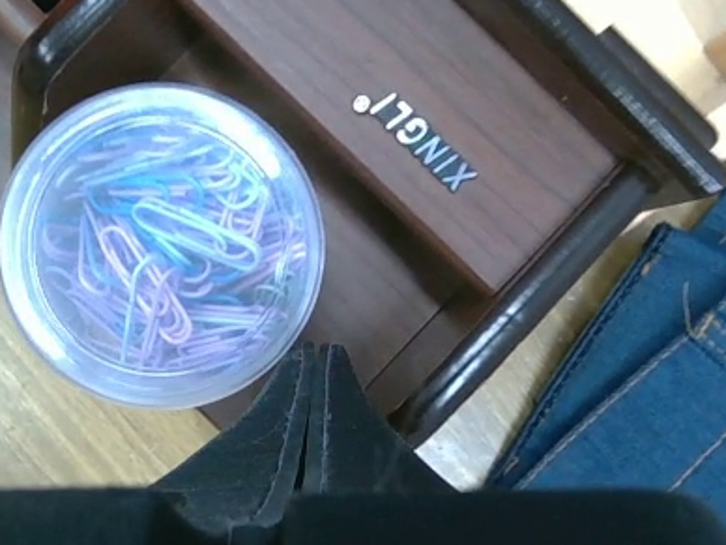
[request] Straight-line distance, the spot at pixel <373, 199> to the spot at pixel <637, 77>? Answer in mm. No need to be exact.
[reply] roughly 72 mm
[request] Next, the distance between the spot at pixel <609, 461> and the spot at pixel <369, 83>. Answer in mm. No need to be exact.
[reply] roughly 179 mm
[request] how far away is the spot at pixel <133, 34> from the camera in this shot
Answer in mm. No need to be exact.
[reply] roughly 154 mm
[request] Tell me the distance from the viewpoint to the spot at pixel <609, 461>. Answer in mm. No need to be exact.
[reply] roughly 264 mm
